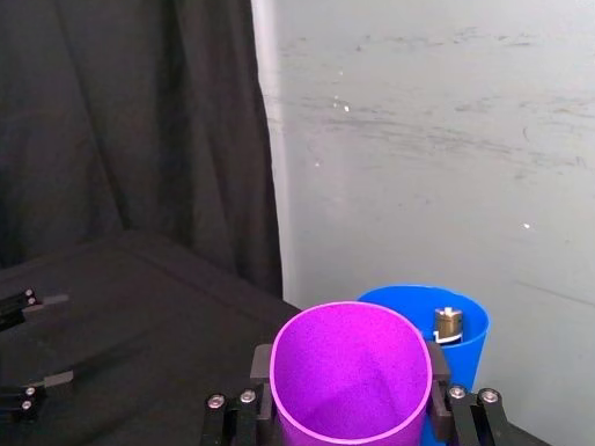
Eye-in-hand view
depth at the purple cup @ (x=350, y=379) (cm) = 17.2
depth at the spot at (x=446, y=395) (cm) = 14.2
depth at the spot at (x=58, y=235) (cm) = 79.4
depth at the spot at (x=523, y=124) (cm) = 57.0
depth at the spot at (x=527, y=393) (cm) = 70.0
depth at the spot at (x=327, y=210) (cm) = 91.2
